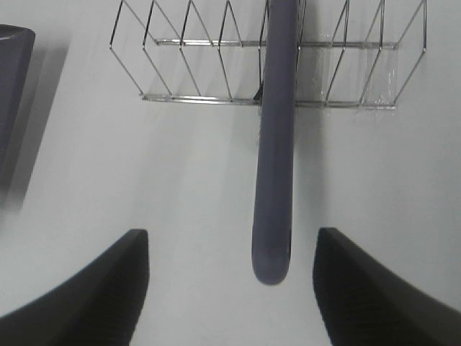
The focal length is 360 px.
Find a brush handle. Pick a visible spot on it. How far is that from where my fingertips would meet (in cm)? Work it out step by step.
Where the fingertips would meet: pixel (231, 254), depth ≈ 12.0 cm
Brush handle: pixel (271, 245), depth ≈ 25.3 cm
Forward = object depth - fingertip depth = 25.3 - 12.0 = 13.3 cm
Right of the fingertips ≈ 2.8 cm
Down from the fingertips ≈ 2.8 cm
Total distance = sqrt(forward^2 + right^2 + down^2) = sqrt(13.3^2 + 2.8^2 + 2.8^2) = 13.9 cm
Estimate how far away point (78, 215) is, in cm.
41.7
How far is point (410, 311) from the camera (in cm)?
7.2
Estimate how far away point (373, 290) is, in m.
0.081
